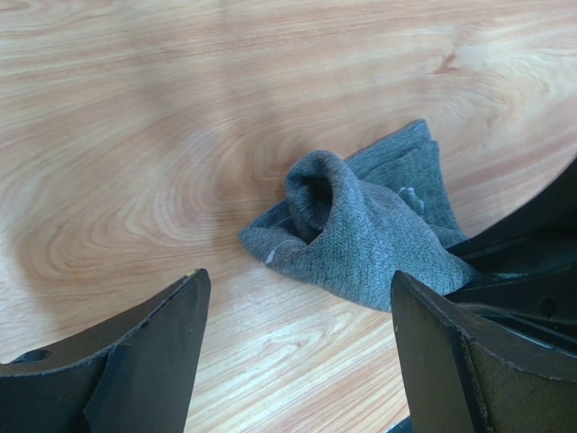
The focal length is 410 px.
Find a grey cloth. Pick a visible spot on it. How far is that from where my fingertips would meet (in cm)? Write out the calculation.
Where the fingertips would meet: at (300, 282), depth ≈ 14.9 cm
Grey cloth: at (362, 224), depth ≈ 16.4 cm
Forward = object depth − fingertip depth = 16.4 − 14.9 = 1.5 cm
Right of the fingertips ≈ 2.5 cm
Down from the fingertips ≈ -2.1 cm
Straight-line distance = √(forward² + right² + down²) = √(1.5² + 2.5² + (-2.1)²) = 3.6 cm
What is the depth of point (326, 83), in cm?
21.5
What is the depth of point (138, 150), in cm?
17.1
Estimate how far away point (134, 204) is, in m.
0.17
